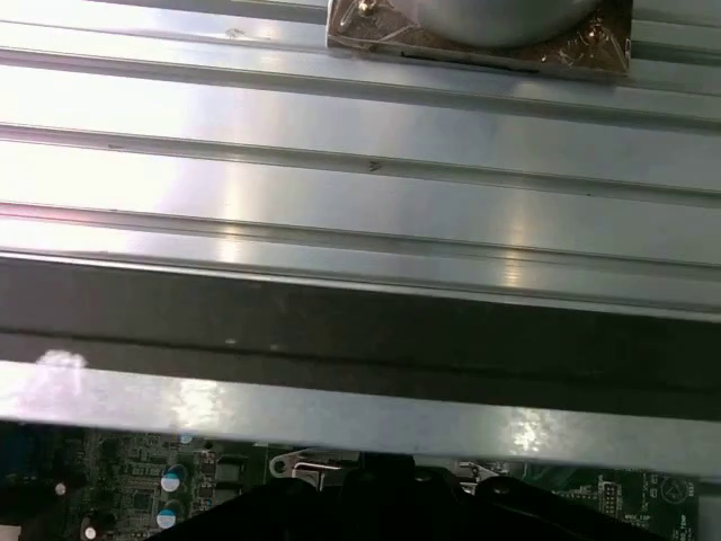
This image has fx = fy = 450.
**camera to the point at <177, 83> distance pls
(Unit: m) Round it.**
0.23 meters

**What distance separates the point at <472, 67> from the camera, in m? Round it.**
0.24 meters

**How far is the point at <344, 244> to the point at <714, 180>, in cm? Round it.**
20 centimeters

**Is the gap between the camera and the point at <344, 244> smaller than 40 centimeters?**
yep

